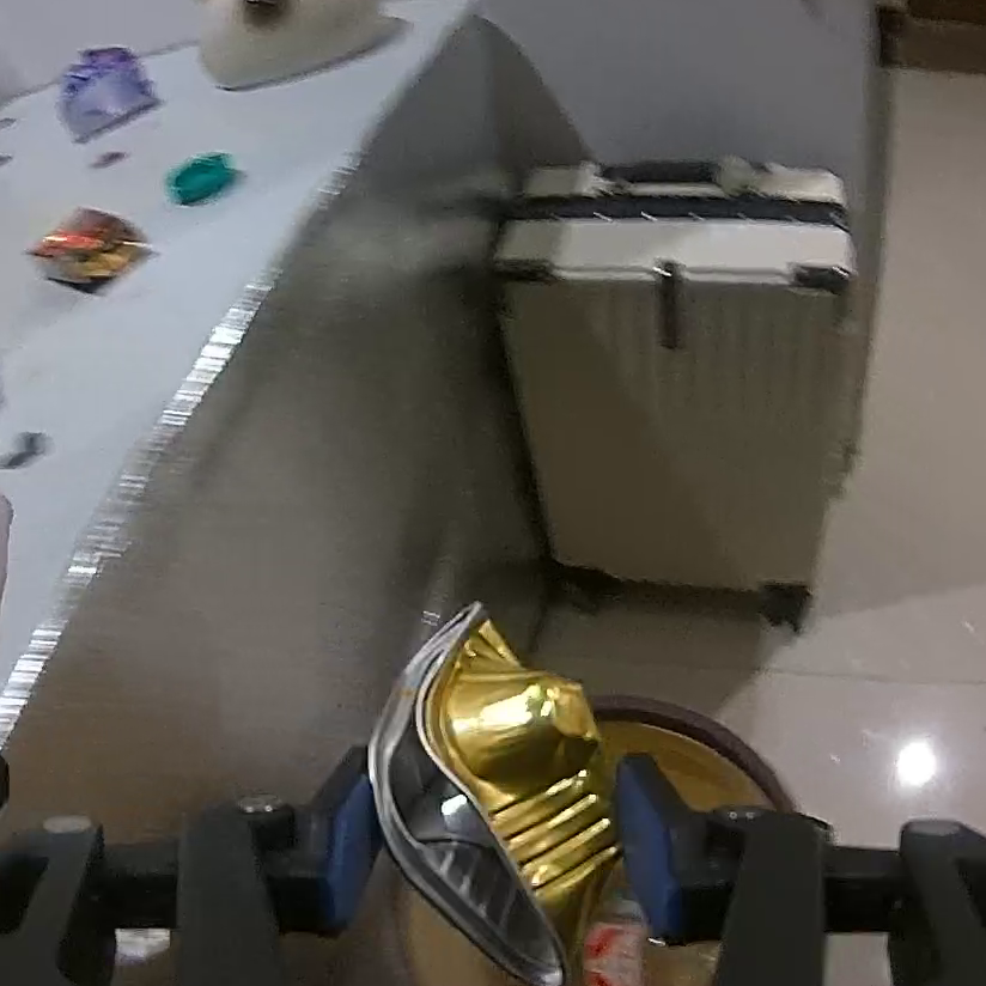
The real-world width of the white suitcase at 679,390 is close to 33.7 centimetres.
Along the camera's viewing axis, the white suitcase at 679,390 is 85.5 centimetres out.
The crumpled gold foil wrapper at 523,775 lies at roughly 13.2 centimetres from the camera.
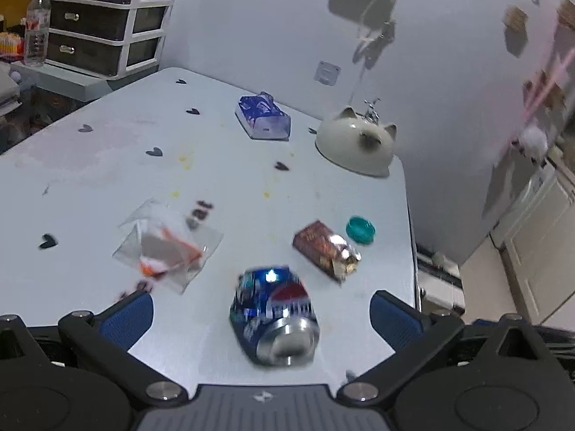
Along the camera's viewing axis, the red-brown snack wrapper at 327,249 is 44.4 centimetres out.
The blue tissue pack at 263,118 lies at roughly 64.3 centimetres from the camera.
